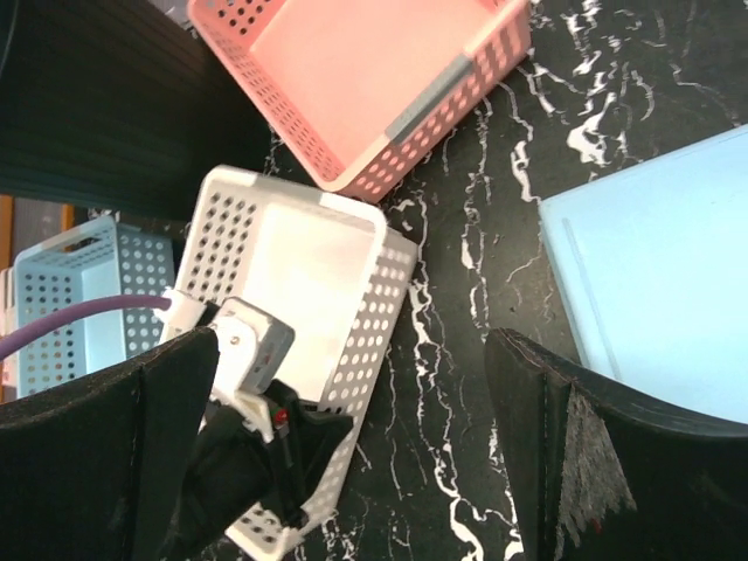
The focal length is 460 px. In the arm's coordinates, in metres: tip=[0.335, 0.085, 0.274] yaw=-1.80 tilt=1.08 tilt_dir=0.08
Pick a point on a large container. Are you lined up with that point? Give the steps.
Large container: pixel (120, 110)
Where the gripper would land if lowered straight down: (513, 337)
Error right in the image ~ -0.252 m
Error up in the image ~ 0.174 m
Image right, in the arm's axes = (cos(yaw), sin(yaw)) = (cos(-1.80), sin(-1.80)) = (-0.227, -0.974)
Image up, in the arm's axes = (-sin(yaw), cos(yaw)) = (0.974, -0.227)
Move = error right * image right + error up * image up = -0.252 * (-0.227, -0.974) + 0.174 * (0.974, -0.227) = (0.227, 0.206) m
New position = tip + move = (0.335, 0.085) + (0.227, 0.206) = (0.562, 0.291) m
Distance to move = sqrt(0.227**2 + 0.206**2) = 0.307 m
Lined up (within 0.02 m)? 0.307 >= 0.02, so no
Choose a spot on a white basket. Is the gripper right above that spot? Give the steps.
White basket: pixel (307, 254)
Where the gripper would land if lowered straight down: (513, 337)
Error right in the image ~ -0.202 m
Error up in the image ~ 0.085 m
Image right, in the arm's axes = (cos(yaw), sin(yaw)) = (cos(-1.80), sin(-1.80)) = (-0.227, -0.974)
Image up, in the arm's axes = (-sin(yaw), cos(yaw)) = (0.974, -0.227)
Move = error right * image right + error up * image up = -0.202 * (-0.227, -0.974) + 0.085 * (0.974, -0.227) = (0.129, 0.177) m
New position = tip + move = (0.335, 0.085) + (0.129, 0.177) = (0.464, 0.262) m
Distance to move = sqrt(0.129**2 + 0.177**2) = 0.219 m
Lined up (within 0.02 m)? 0.219 >= 0.02, so no
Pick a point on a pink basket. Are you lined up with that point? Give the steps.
Pink basket: pixel (362, 82)
Where the gripper would land if lowered straight down: (513, 337)
Error right in the image ~ -0.135 m
Error up in the image ~ 0.253 m
Image right, in the arm's axes = (cos(yaw), sin(yaw)) = (cos(-1.80), sin(-1.80)) = (-0.227, -0.974)
Image up, in the arm's axes = (-sin(yaw), cos(yaw)) = (0.974, -0.227)
Move = error right * image right + error up * image up = -0.135 * (-0.227, -0.974) + 0.253 * (0.974, -0.227) = (0.277, 0.074) m
New position = tip + move = (0.335, 0.085) + (0.277, 0.074) = (0.612, 0.159) m
Distance to move = sqrt(0.277**2 + 0.074**2) = 0.287 m
Lined up (within 0.02 m)? 0.287 >= 0.02, so no
